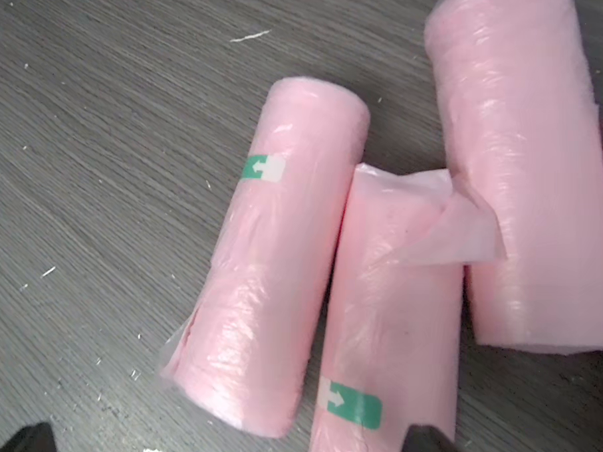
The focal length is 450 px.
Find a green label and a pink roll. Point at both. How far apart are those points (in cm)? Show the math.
Green label: at (350, 403), depth ≈ 15.6 cm
Pink roll: at (505, 46), depth ≈ 17.2 cm
Gap across the image ≈ 13.8 cm
Depth gap = 17.2 − 15.6 = 1.6 cm
Straight-line distance = √(gap across the image² + depth gap²) = √(13.8² + 1.6²) = 13.9 cm
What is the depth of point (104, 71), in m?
0.289
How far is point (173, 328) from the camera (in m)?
0.231
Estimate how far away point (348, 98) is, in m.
0.188
